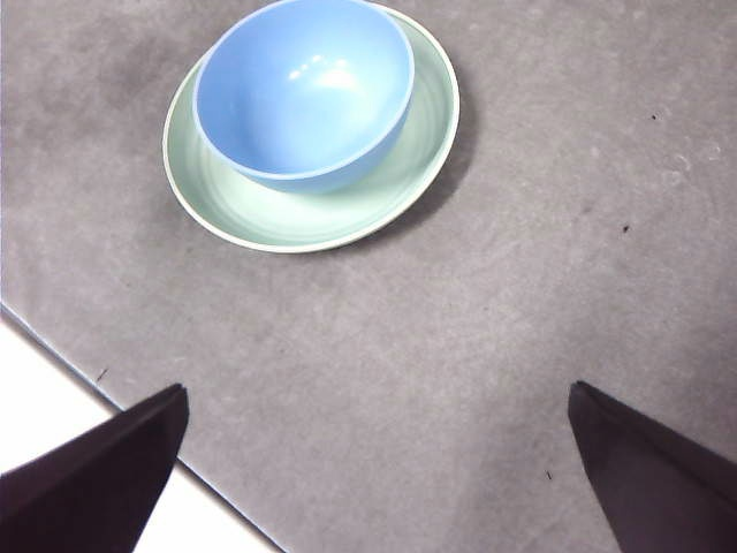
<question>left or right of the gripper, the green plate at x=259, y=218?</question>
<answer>left</answer>
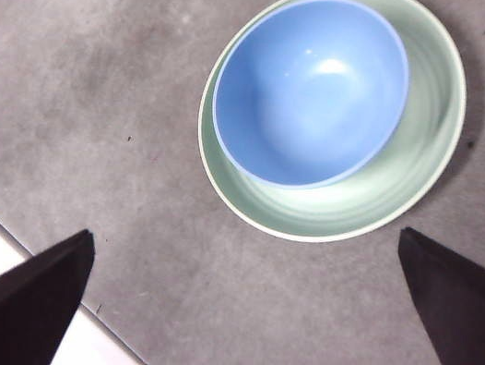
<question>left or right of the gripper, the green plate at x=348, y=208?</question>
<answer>right</answer>
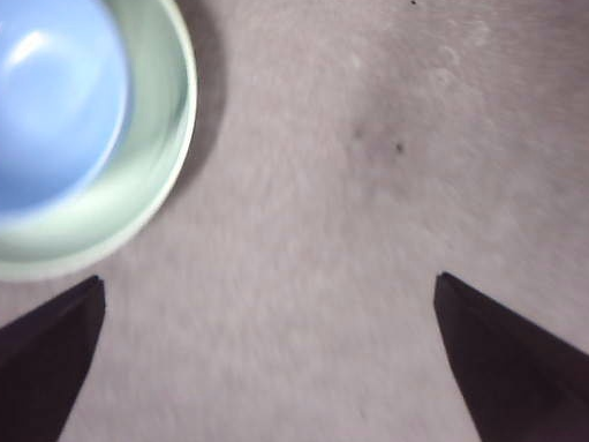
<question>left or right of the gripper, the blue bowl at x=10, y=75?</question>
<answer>left</answer>
